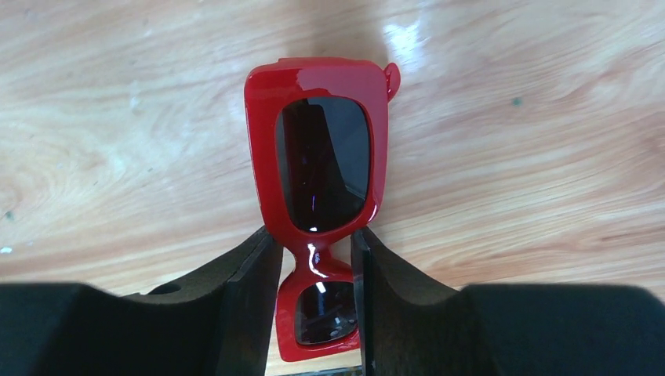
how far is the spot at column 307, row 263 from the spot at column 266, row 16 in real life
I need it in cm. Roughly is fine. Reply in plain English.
They're about 9 centimetres apart.
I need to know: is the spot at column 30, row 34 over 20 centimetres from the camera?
no
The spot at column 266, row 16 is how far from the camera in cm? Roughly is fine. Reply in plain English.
12 centimetres.
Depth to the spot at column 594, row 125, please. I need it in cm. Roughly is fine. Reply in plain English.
13 centimetres or so.
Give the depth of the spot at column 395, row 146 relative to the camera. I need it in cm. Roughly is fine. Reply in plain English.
Depth: 14 centimetres.
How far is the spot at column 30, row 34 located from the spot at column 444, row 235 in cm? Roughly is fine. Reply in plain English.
18 centimetres
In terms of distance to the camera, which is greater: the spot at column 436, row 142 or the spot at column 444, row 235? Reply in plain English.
The spot at column 444, row 235 is deeper.
